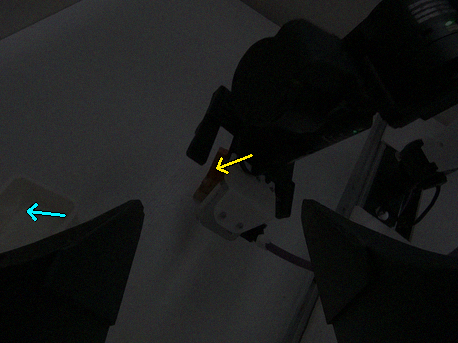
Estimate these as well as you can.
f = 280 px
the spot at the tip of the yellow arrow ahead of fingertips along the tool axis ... 0.189 m.
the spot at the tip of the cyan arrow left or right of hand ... Left.
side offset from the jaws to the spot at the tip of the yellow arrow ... 0.014 m to the left.
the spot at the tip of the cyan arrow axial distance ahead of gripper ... 0.133 m.
